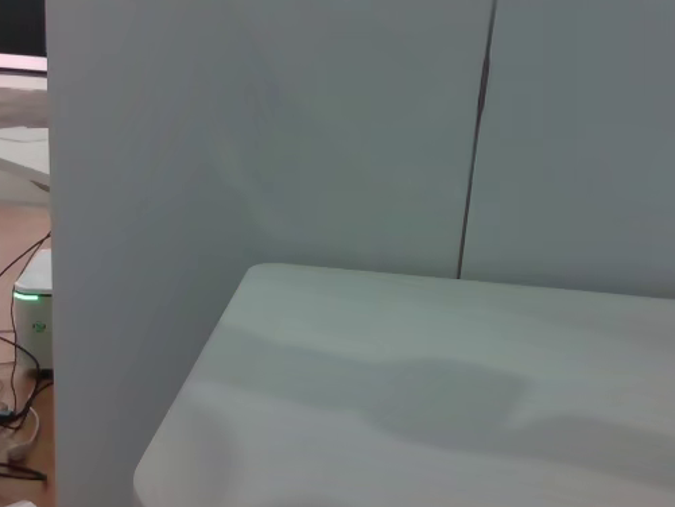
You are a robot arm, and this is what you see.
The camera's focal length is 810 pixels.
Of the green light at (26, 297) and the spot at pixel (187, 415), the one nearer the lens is the spot at pixel (187, 415).
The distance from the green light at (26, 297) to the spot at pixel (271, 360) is 64.2 inches.
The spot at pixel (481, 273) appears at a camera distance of 29.2 inches.
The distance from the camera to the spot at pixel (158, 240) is 29.5 inches.
